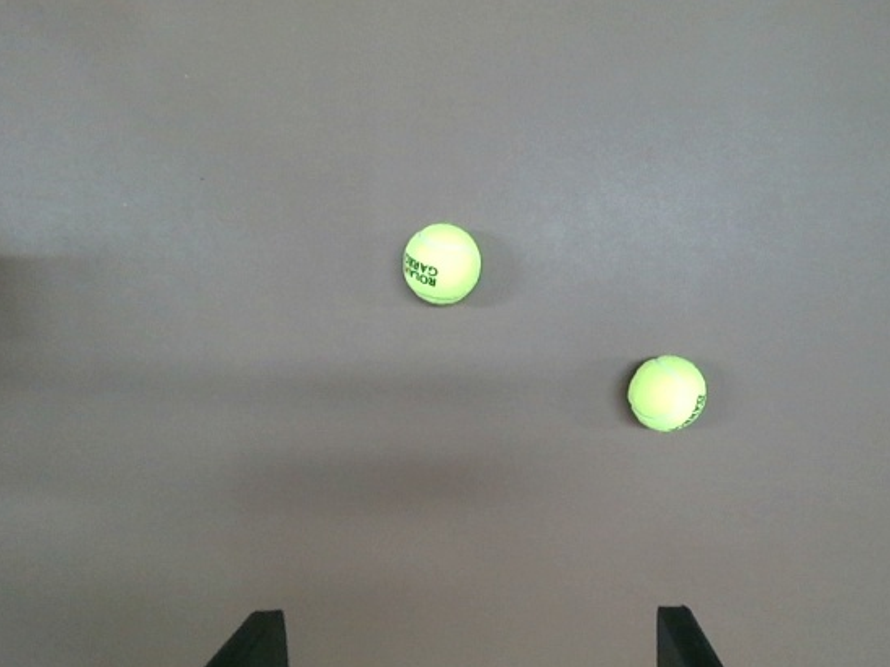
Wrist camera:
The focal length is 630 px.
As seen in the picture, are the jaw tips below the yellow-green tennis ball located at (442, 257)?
Yes.
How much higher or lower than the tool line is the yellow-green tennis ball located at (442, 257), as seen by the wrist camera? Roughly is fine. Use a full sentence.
Aligning the fingers with the yellow-green tennis ball located at (442, 257), as seen in the wrist camera, takes a vertical move of 128mm up.
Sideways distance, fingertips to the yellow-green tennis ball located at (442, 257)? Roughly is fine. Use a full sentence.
Taken left-right from the claw, the yellow-green tennis ball located at (442, 257) is located 45mm left.
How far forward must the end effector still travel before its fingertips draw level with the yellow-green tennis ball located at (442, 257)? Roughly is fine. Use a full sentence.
For the fingertips to be even with the yellow-green tennis ball located at (442, 257), the arm must advance 376mm.
